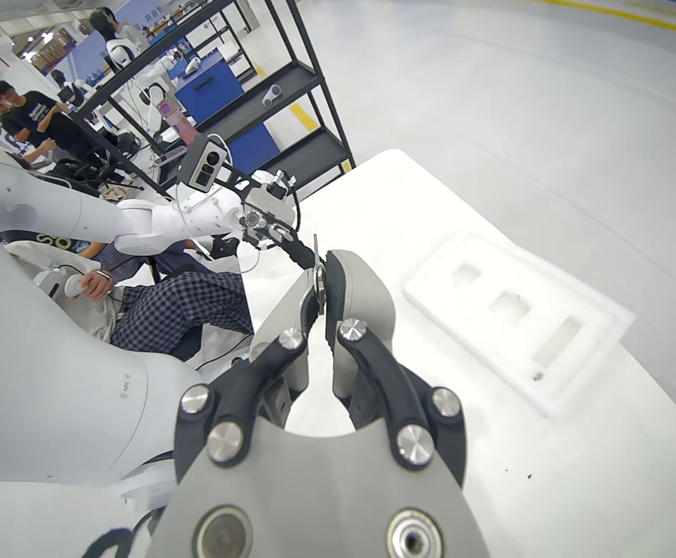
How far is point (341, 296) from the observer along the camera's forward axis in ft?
0.334

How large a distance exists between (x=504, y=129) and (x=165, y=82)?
311.7 cm

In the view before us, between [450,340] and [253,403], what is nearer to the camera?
[253,403]

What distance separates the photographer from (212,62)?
5.314 ft

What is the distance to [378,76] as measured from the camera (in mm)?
2294

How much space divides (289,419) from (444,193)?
62.8 cm

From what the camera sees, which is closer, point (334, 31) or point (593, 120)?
point (593, 120)

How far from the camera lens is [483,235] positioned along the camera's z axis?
49.5 centimetres

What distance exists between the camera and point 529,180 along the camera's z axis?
3.976 feet

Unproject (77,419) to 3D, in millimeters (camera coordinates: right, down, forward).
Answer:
(-338, 202, 313)

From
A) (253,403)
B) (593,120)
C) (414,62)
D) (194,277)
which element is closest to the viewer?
(253,403)

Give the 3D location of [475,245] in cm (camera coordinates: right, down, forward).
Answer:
(29.5, -4.8, 49.6)

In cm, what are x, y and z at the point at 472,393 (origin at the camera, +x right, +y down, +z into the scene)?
(24.2, 21.0, 40.9)

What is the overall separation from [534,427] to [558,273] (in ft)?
0.822

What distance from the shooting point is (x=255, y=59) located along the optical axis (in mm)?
3553

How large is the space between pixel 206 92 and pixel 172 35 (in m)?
1.012

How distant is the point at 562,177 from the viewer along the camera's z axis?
1150 millimetres

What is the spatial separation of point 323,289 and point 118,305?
1095 millimetres

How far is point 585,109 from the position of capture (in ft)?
4.199

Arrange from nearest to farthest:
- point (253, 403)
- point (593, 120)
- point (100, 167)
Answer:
point (253, 403) → point (593, 120) → point (100, 167)

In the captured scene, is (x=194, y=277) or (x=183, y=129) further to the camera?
(x=183, y=129)

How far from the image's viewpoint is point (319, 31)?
3.483 m

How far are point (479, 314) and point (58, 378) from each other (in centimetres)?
63.6
